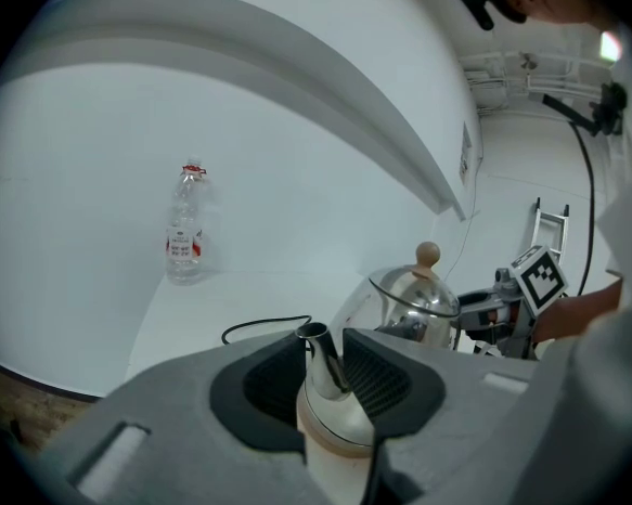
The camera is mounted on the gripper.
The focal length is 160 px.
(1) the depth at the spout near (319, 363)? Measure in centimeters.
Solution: 10 centimetres
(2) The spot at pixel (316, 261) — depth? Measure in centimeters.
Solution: 67 centimetres
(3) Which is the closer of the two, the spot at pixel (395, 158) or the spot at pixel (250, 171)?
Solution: the spot at pixel (250, 171)
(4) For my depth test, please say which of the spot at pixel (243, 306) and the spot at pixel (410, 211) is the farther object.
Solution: the spot at pixel (410, 211)
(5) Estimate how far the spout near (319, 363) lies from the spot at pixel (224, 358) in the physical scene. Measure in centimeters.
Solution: 6 centimetres
